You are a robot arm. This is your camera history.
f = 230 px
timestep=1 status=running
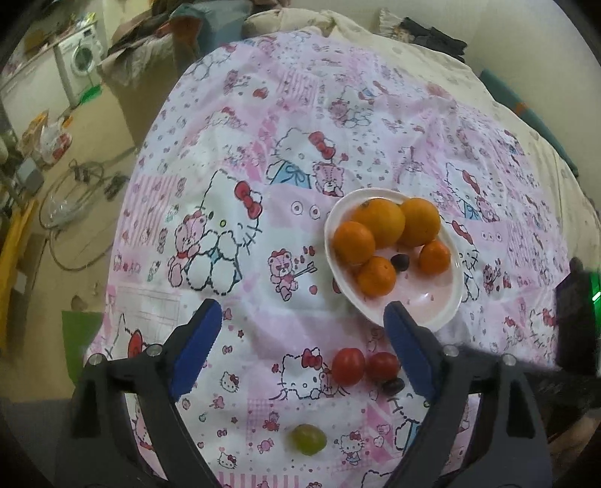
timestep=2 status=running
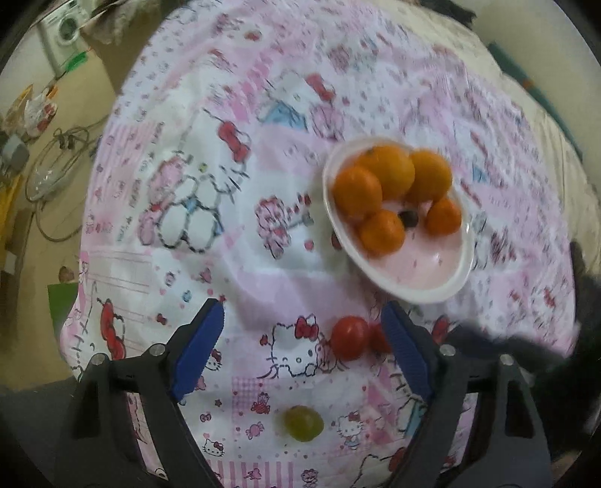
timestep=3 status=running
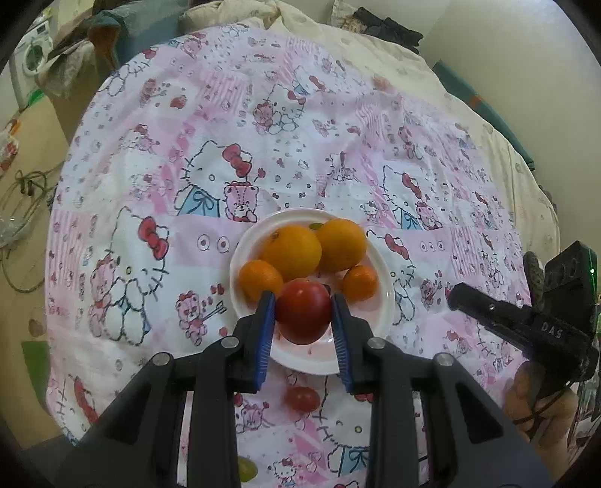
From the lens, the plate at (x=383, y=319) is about 25.7 centimeters away.
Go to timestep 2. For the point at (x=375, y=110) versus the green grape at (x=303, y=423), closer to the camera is the green grape at (x=303, y=423).
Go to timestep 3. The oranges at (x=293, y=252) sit 22.5 centimeters from the camera.
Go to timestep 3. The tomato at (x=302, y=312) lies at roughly 11.2 centimeters from the camera.
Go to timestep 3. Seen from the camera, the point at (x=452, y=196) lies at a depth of 40.3 centimeters.
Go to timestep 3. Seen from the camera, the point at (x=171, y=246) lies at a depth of 21.8 centimeters.
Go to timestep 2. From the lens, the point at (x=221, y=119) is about 19.4 centimeters away.
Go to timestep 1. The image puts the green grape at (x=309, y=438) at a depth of 14.4 centimeters.
